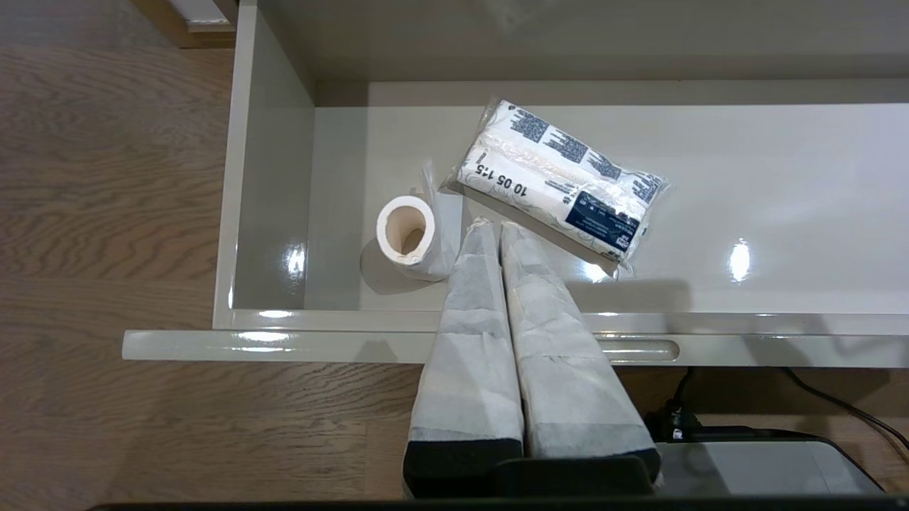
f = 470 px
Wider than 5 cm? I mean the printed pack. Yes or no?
yes
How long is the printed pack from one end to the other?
Probably 19.5 cm.
